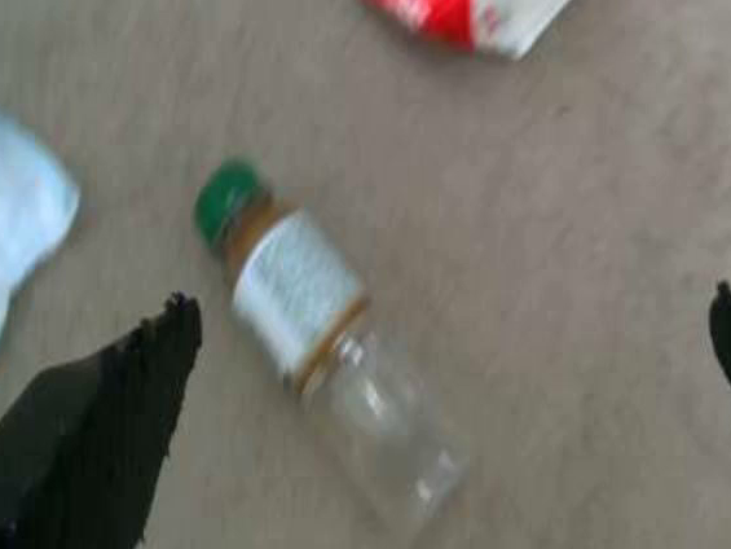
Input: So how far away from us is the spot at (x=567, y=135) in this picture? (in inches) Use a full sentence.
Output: In this image, the depth of the spot at (x=567, y=135) is roughly 15.4 in.
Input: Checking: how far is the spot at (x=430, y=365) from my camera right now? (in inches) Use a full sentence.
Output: In this image, the depth of the spot at (x=430, y=365) is roughly 13.6 in.
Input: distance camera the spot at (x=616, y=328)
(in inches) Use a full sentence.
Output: Along the camera's viewing axis, the spot at (x=616, y=328) is 14.1 in out.
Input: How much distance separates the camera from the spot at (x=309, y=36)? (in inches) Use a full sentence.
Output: The picture puts the spot at (x=309, y=36) at a depth of 15.7 in.
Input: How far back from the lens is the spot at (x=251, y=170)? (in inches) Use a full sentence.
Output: The camera is separated from the spot at (x=251, y=170) by 13.4 in.
